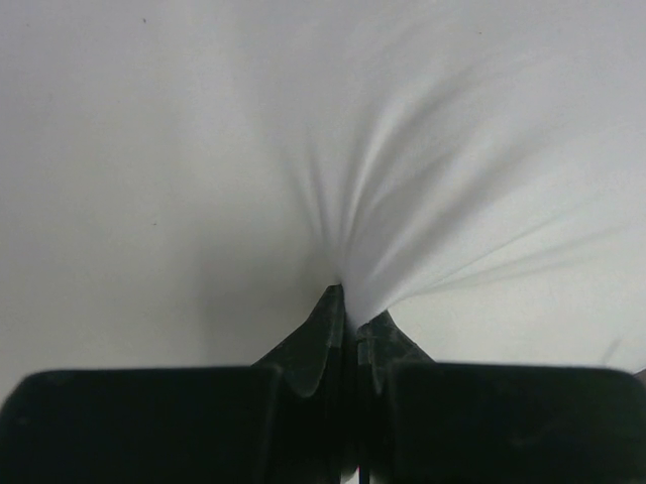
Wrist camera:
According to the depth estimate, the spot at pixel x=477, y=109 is 145 mm from the camera.
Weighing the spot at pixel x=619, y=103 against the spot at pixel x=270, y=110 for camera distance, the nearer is the spot at pixel x=270, y=110.
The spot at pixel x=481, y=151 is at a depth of 145 mm.
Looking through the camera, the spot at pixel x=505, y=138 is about 147 mm away.
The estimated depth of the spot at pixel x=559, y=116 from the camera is 154 mm.
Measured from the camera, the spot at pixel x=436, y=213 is 143 mm away.
